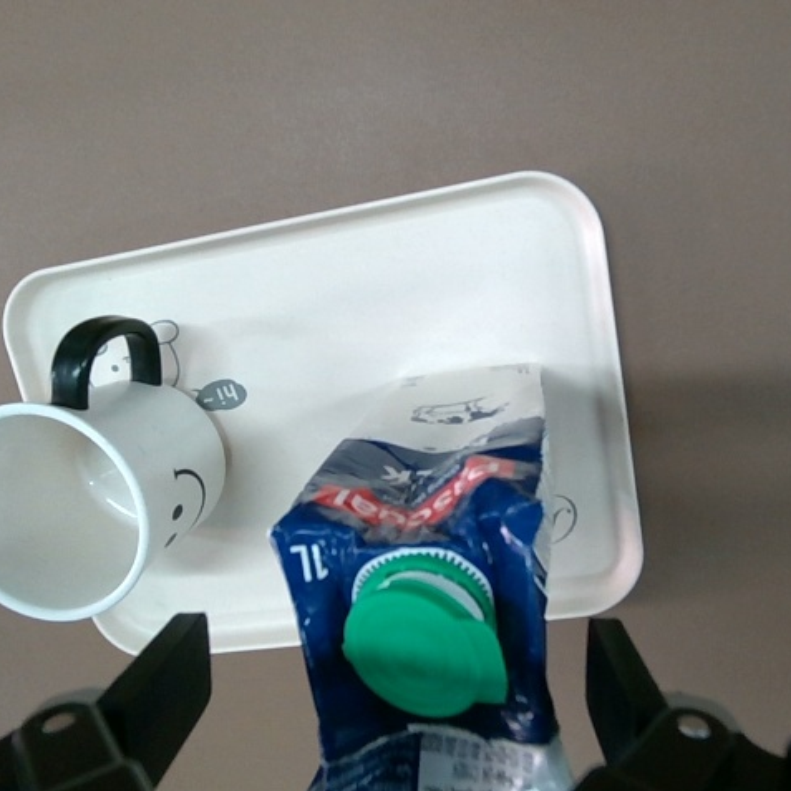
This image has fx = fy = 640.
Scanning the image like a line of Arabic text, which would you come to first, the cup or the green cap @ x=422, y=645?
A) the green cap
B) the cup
A)

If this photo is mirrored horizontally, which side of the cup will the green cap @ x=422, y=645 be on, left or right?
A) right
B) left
B)

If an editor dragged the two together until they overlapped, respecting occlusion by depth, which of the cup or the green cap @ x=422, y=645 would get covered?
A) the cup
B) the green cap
A)

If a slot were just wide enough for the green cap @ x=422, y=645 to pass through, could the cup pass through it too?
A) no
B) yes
A)

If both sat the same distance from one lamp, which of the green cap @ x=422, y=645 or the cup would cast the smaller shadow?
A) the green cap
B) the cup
A)

